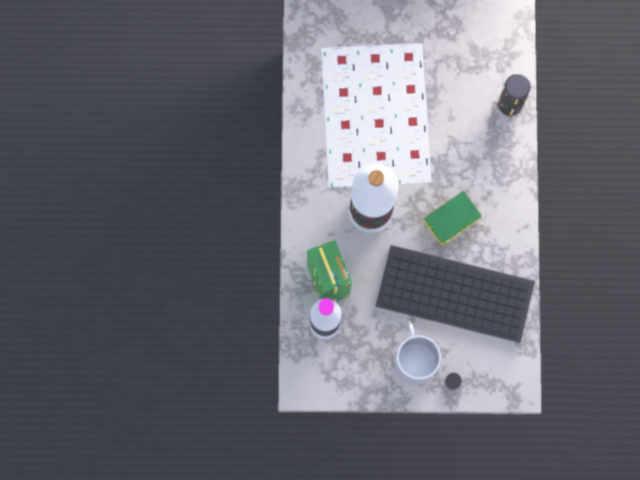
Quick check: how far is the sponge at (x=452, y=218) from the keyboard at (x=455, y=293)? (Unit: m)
0.15
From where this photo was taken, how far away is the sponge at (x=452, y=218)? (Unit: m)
3.53
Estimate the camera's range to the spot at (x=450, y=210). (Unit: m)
3.53
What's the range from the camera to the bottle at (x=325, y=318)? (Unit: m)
3.33
